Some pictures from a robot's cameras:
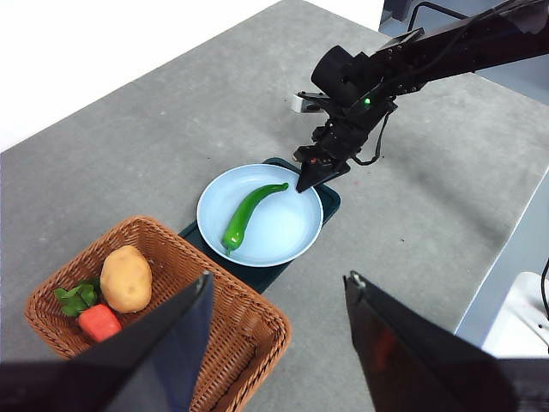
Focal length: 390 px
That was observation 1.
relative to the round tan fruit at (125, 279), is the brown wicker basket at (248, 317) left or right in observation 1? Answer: Right.
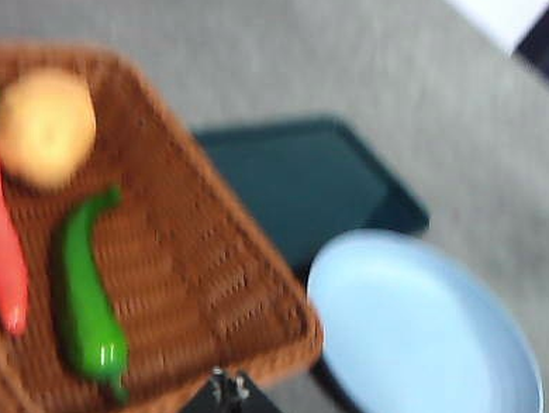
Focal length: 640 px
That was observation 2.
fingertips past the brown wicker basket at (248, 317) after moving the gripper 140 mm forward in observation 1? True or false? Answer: False.
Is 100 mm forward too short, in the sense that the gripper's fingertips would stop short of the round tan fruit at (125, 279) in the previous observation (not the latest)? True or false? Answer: True.
